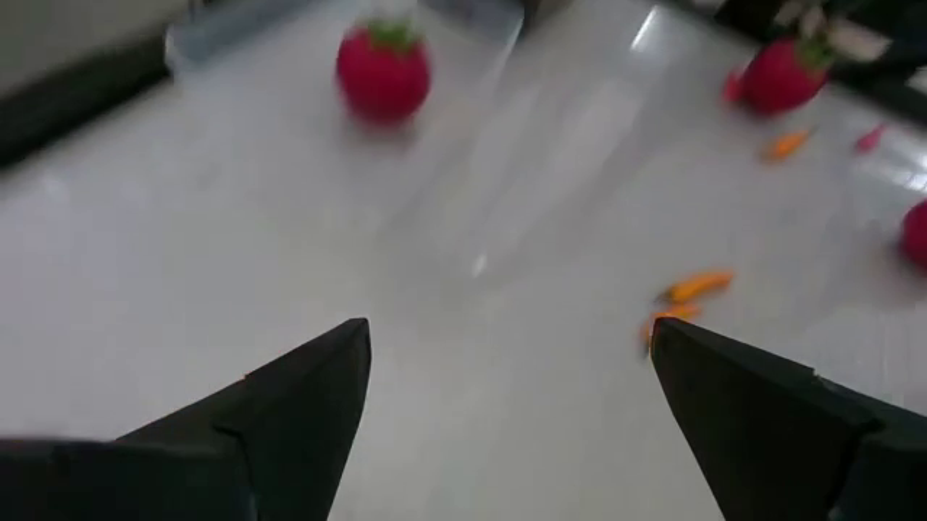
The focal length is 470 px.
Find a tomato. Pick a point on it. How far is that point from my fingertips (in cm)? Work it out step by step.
Where the fingertips would meet: pixel (510, 348), depth ≈ 11.0 cm
Tomato: pixel (381, 67), depth ≈ 31.0 cm
Forward = object depth - fingertip depth = 31.0 - 11.0 = 20.0 cm
Right of the fingertips ≈ -6.7 cm
Down from the fingertips ≈ -15.1 cm
Distance = sqrt(forward^2 + right^2 + down^2) = sqrt(20.0^2 + (-6.7)^2 + (-15.1)^2) = 25.9 cm
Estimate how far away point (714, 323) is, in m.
0.32
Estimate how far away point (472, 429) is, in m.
0.25
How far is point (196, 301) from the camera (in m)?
0.26
